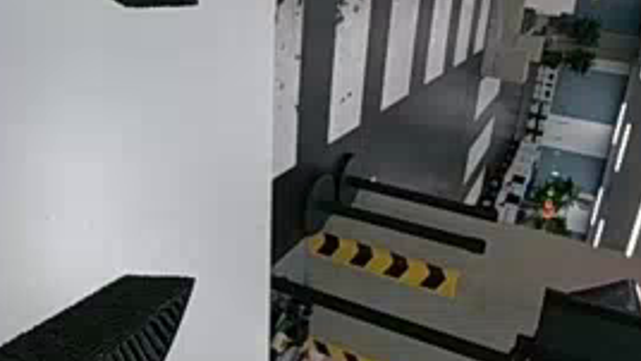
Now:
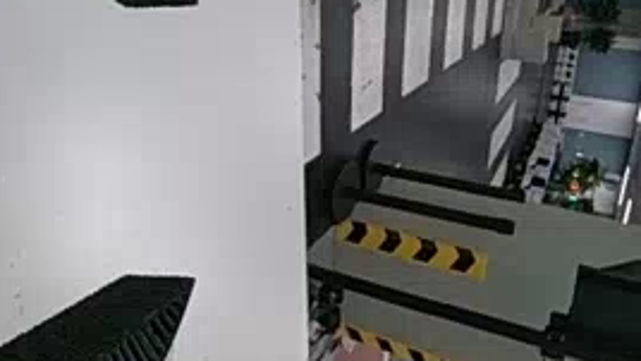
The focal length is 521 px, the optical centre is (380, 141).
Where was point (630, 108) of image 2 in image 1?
[606, 130]
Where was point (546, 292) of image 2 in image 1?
[513, 314]
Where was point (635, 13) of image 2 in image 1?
[614, 37]
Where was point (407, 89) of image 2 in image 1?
[387, 103]
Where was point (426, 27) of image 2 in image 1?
[409, 42]
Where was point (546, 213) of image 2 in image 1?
[517, 234]
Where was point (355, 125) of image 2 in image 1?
[332, 137]
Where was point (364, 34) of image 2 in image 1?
[346, 47]
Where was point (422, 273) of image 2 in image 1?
[392, 289]
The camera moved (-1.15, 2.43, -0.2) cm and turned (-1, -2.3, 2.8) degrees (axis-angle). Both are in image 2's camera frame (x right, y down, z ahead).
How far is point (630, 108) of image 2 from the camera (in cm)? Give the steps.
Match in image 1: (606, 130)
Lens distortion: small
With the camera's turn undone = (606, 130) rotated by (1, 2.3, -2.8) degrees = (630, 109)
Parallax in y = 109 − 108 = 1 px, too small to triangulate
Estimated depth ≈ 1397.3 cm
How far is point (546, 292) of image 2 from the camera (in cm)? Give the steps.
Match in image 1: (513, 314)
Lens distortion: small
With the camera's turn undone = (513, 314) rotated by (1, 2.3, -2.8) degrees = (543, 299)
Parallax in y = 299 − 292 = 7 px, too small to triangulate
Estimated depth ≈ 240.4 cm
